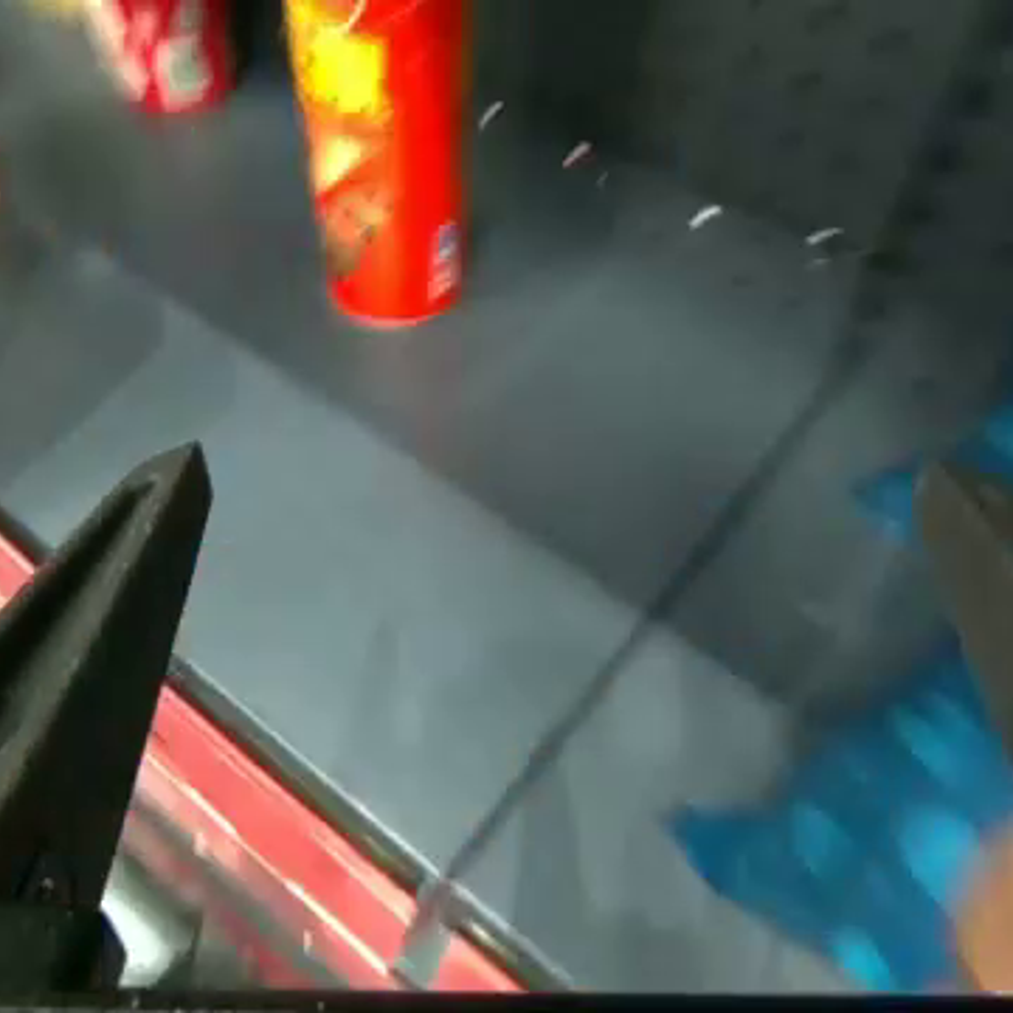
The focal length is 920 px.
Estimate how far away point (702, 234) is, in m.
0.44
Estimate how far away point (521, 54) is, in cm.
44.7
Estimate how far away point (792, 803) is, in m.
0.27
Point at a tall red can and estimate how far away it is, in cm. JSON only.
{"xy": [184, 74], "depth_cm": 50.1}
